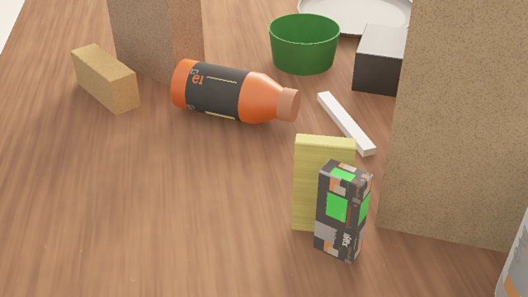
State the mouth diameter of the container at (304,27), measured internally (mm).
75
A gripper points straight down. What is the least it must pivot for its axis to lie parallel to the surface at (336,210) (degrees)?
0
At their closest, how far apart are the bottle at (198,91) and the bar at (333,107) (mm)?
32
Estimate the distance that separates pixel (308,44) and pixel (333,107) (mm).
78
